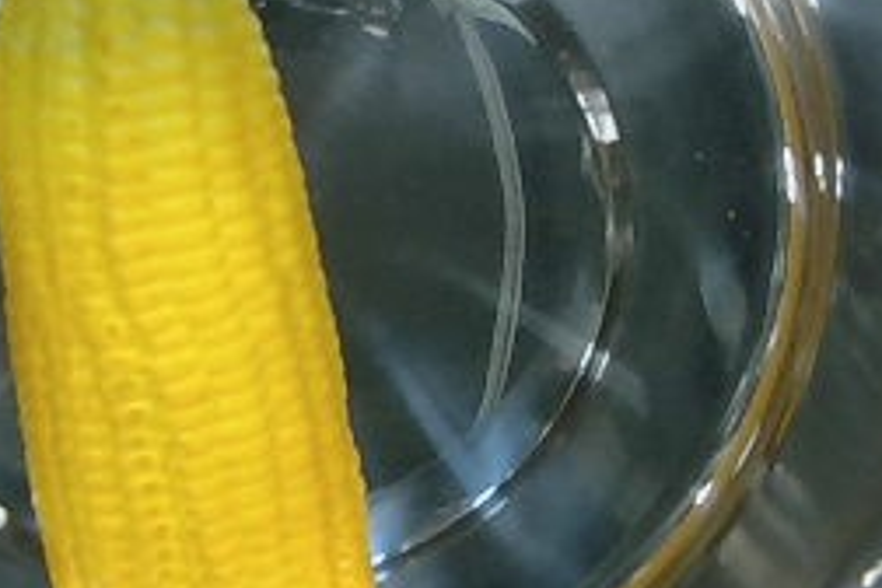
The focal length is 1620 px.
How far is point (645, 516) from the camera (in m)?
0.30
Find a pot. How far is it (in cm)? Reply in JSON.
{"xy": [754, 124], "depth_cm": 27.3}
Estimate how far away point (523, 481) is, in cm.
30.5
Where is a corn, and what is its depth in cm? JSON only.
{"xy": [194, 474], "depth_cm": 23.0}
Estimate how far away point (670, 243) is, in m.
0.29
